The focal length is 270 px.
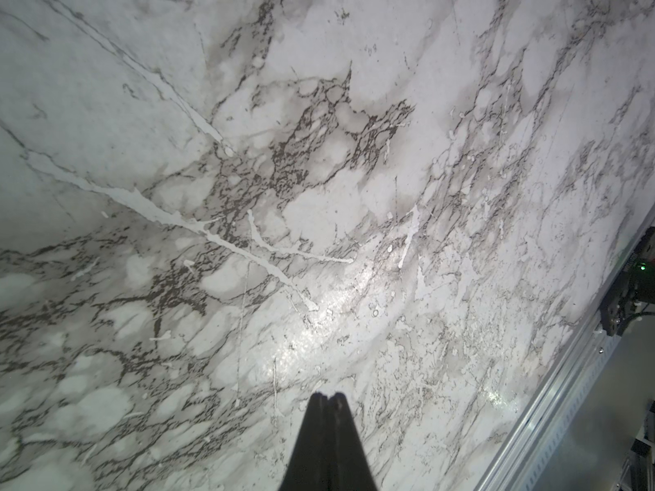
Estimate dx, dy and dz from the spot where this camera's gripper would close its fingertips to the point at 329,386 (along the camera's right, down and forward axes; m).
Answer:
(0.003, 0.044, 0.104)

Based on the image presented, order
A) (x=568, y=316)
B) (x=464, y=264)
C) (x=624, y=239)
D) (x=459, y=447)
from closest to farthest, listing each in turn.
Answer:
(x=464, y=264)
(x=459, y=447)
(x=568, y=316)
(x=624, y=239)

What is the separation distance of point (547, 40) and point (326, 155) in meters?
0.267

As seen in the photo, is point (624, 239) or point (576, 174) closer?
point (576, 174)

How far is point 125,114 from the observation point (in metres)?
0.124

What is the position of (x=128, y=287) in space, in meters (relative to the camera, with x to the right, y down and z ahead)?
(-0.098, 0.019, 0.132)

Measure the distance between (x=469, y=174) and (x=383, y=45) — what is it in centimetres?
12.2

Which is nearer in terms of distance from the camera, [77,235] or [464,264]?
[77,235]

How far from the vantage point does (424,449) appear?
26.1 centimetres

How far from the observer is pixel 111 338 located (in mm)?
132

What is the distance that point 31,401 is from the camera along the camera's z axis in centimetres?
12.0

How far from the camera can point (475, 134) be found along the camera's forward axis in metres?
0.238

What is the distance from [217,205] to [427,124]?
0.535ft

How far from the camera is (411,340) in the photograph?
0.234 m

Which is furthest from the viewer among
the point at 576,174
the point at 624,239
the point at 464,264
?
the point at 624,239

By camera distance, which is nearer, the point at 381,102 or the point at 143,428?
the point at 143,428

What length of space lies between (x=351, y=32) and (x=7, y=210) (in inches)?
7.56

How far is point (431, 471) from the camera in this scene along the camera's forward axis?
0.890 ft

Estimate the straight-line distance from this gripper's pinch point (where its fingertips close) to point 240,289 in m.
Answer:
0.086

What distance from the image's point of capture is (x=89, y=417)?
0.131 meters

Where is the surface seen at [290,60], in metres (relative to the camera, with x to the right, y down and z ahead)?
(-0.021, -0.098, 0.156)

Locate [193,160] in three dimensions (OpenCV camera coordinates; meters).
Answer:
(-0.068, -0.041, 0.139)

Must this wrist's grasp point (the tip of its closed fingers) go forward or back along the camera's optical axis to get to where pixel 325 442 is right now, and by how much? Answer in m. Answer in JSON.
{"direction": "back", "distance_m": 0.025}

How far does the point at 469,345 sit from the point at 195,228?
268 millimetres

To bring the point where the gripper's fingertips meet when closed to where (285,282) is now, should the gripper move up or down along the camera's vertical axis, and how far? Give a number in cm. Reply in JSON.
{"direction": "up", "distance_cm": 3.0}

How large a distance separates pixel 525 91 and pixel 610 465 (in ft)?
2.614

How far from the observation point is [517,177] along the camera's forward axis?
0.907 feet
